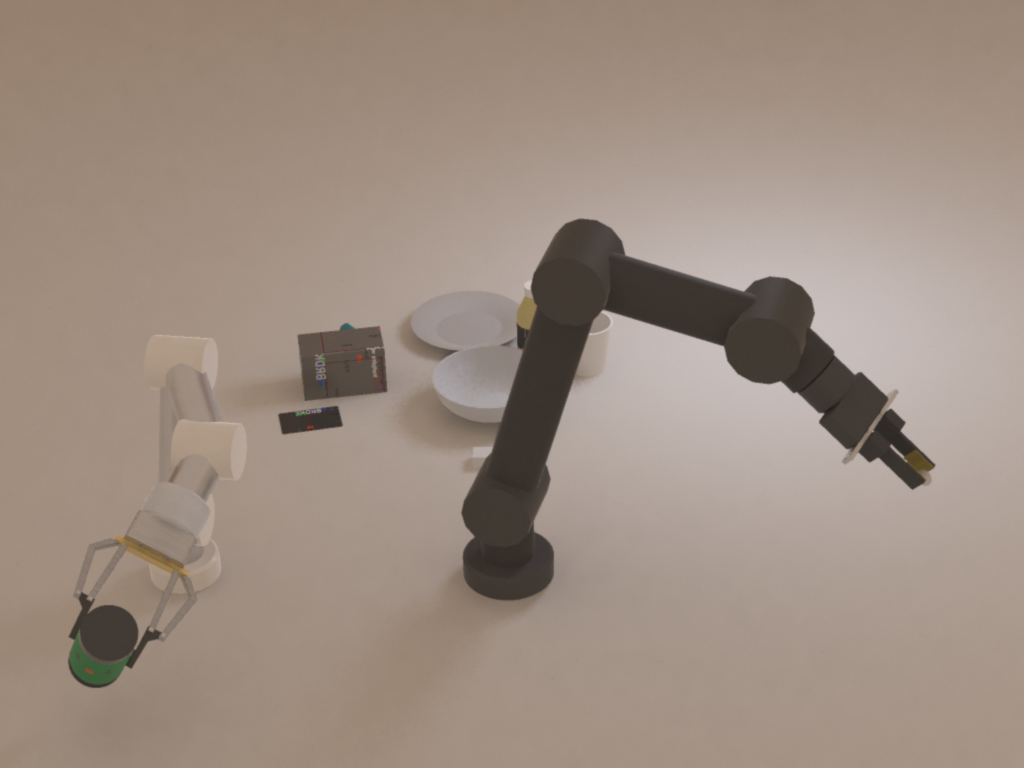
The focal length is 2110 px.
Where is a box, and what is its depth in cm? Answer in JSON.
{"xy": [342, 363], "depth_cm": 300.2}
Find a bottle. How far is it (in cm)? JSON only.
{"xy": [103, 646], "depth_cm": 230.5}
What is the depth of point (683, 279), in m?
2.388
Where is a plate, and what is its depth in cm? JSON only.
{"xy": [466, 320], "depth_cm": 319.6}
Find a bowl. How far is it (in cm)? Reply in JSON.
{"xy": [477, 381], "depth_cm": 303.9}
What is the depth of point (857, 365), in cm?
307.0
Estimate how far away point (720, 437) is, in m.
2.923
